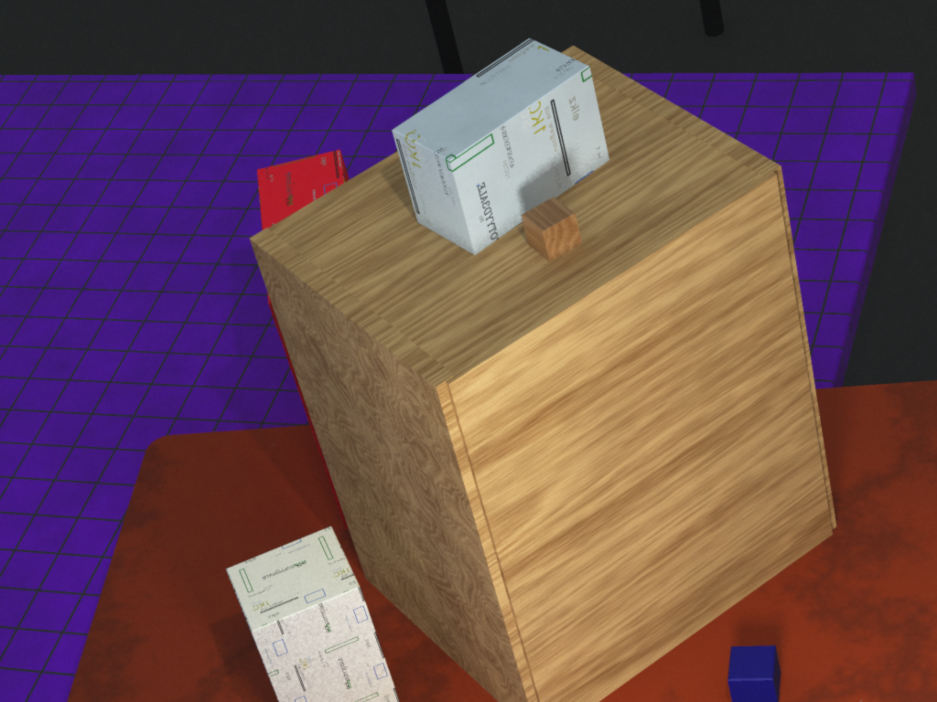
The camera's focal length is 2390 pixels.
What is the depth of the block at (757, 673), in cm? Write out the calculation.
Real size ≈ 3.4 cm
Edges: (728, 673), (780, 673)
Size in pixels = 780 − 728 = 52 px
Distance = focal length × real size / size in pixels = 2390 × 3.4 / 52 = 156.3 cm
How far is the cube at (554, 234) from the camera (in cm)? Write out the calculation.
Real size ≈ 3.3 cm
Edges: (538, 206), (564, 252)
Size in pixels = √((564 − 538)² + (252 − 206)²) = 53 px
Distance = focal length × real size / size in pixels = 2390 × 3.3 / 53 = 148.8 cm
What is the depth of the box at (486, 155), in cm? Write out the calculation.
Real size ≈ 13.8 cm
Edges: (413, 205), (593, 85)
Size in pixels = √((593 − 413)² + (205 − 85)²) = 216 px
Distance = focal length × real size / size in pixels = 2390 × 13.8 / 216 = 152.7 cm
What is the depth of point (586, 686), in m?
1.634
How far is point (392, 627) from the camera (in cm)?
174.4
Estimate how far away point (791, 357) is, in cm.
160.4
